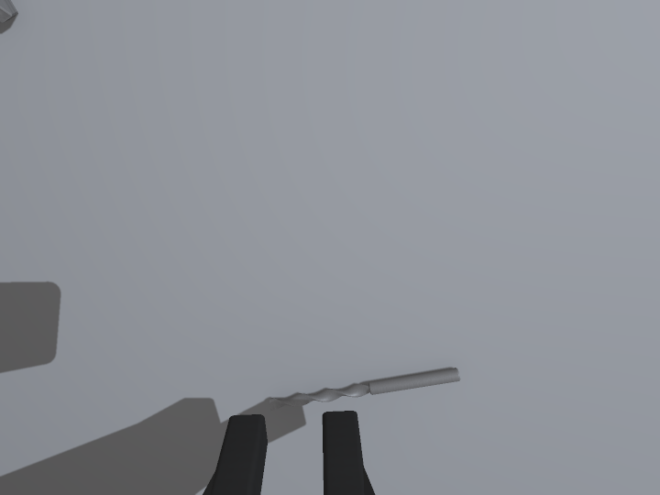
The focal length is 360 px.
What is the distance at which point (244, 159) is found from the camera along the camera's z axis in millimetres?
107

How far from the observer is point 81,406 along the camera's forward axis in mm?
143

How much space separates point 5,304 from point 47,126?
0.230 ft

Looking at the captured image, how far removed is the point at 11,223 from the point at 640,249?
0.20 meters

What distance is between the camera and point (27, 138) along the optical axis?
0.11 m

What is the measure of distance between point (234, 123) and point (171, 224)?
0.126 ft

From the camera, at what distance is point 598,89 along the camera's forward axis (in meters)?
0.09

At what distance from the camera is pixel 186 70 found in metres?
0.10

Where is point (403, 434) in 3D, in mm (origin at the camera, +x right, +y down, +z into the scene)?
(27, 68, 131)

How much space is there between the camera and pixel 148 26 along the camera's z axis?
0.10 meters

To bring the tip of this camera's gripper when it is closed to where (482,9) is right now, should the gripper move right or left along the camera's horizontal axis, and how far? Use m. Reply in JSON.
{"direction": "right", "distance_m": 0.049}

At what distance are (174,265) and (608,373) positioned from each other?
14.6cm

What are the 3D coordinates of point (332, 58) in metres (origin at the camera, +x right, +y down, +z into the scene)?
(0.001, -0.051, 0.096)

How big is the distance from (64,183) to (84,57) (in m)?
0.04

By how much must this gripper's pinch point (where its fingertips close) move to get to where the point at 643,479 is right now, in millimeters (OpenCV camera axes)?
(121, 25, 14)

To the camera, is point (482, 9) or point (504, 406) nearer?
point (482, 9)

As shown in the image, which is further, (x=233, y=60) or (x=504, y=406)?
(x=504, y=406)

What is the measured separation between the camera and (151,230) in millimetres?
117

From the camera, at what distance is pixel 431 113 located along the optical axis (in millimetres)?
98

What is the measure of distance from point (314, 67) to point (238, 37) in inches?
0.87

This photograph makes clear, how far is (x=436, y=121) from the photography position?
0.10 metres

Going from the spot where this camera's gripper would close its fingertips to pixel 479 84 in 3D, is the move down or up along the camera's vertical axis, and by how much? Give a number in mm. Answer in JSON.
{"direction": "up", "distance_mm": 99}

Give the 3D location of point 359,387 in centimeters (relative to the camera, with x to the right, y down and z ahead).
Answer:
(1.0, 4.8, 12.4)

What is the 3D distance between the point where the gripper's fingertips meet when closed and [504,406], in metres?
0.07
